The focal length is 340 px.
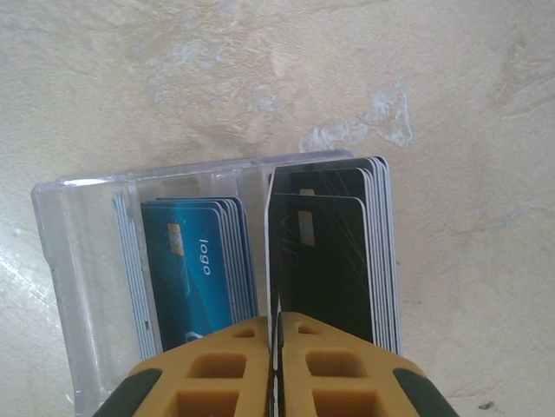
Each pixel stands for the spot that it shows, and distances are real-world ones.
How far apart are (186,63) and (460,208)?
0.487 ft

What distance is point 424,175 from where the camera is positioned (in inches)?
6.58

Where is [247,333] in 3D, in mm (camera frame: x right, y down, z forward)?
(-7, 30, 80)

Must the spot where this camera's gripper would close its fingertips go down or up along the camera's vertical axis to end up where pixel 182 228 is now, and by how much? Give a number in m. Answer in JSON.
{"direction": "up", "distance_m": 0.027}

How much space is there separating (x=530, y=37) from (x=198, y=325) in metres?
0.199

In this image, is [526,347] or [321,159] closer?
[321,159]

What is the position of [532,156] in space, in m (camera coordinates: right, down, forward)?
(0.130, -0.025, 0.171)

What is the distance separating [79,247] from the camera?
15.5cm

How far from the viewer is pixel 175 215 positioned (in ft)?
0.365

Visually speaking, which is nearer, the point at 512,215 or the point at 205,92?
the point at 205,92

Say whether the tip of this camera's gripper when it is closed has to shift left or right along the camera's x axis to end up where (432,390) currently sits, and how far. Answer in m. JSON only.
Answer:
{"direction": "right", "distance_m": 0.026}

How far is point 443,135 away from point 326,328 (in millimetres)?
127

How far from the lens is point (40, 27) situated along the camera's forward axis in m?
0.144

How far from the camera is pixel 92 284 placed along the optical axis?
15.7 cm

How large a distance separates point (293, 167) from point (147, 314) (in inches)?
2.58

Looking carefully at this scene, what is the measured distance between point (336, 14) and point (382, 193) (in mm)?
110

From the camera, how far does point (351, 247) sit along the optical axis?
87mm

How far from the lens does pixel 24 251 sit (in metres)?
0.153

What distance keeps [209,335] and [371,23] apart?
151mm

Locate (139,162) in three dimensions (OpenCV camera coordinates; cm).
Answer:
(-6.1, -2.0, 15.4)

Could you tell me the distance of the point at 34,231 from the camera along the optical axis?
153mm

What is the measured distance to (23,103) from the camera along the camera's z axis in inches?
5.77

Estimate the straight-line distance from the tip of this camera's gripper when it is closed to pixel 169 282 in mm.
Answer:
46

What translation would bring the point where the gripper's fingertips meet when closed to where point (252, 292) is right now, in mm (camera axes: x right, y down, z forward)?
(-8, -8, 9)
